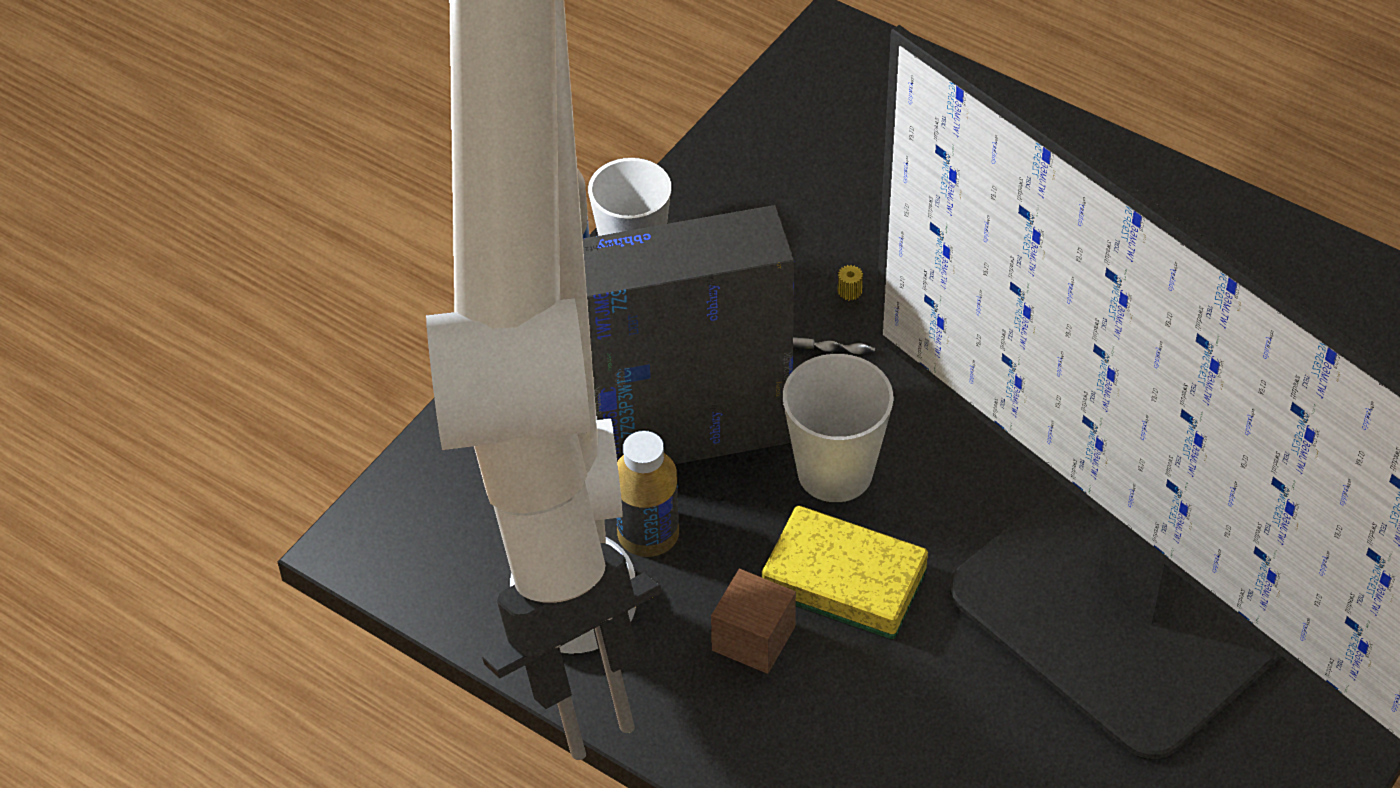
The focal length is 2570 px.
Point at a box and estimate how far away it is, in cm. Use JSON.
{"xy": [693, 332], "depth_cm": 193.1}
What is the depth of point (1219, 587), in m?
1.81
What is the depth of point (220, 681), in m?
2.65
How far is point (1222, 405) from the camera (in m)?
1.69
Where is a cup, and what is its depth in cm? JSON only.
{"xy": [837, 411], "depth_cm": 203.4}
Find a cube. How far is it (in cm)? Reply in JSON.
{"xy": [753, 620], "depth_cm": 190.0}
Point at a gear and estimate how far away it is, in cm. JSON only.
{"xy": [850, 282], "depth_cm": 214.2}
